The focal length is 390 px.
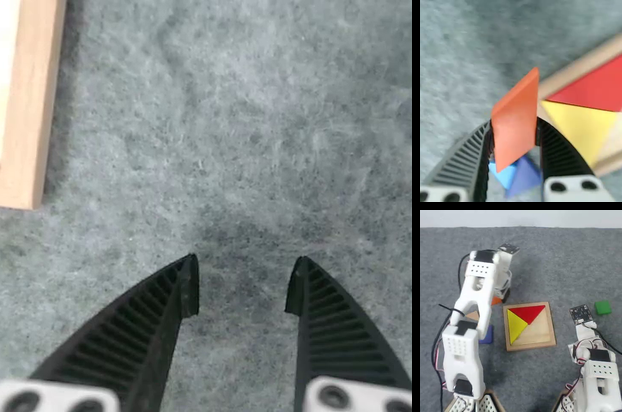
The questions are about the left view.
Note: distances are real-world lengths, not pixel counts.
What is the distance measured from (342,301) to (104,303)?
0.08m

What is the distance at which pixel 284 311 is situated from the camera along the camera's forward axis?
143mm

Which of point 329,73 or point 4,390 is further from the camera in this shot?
point 329,73

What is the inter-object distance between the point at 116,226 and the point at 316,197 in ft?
0.23

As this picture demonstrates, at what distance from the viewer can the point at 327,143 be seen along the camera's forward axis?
0.14 metres

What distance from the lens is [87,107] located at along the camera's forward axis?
132mm

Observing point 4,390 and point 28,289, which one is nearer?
point 4,390

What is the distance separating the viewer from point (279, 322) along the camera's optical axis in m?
0.14

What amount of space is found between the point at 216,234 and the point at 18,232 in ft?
0.22

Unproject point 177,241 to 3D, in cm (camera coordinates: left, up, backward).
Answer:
(1.0, -1.3, -13.8)

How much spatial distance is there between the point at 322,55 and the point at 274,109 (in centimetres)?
2.6

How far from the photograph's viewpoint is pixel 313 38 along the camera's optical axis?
0.14 metres

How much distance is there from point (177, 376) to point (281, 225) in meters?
0.07

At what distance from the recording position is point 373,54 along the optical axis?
13.9 cm

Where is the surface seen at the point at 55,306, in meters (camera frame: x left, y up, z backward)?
(0.052, -0.035, -0.136)

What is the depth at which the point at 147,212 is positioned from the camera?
13.6 centimetres

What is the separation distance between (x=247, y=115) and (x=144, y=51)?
0.134ft

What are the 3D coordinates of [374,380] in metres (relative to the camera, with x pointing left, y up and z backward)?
(-0.035, -0.036, -0.081)

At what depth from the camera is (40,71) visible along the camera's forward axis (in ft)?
0.39

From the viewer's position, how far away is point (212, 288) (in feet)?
0.46
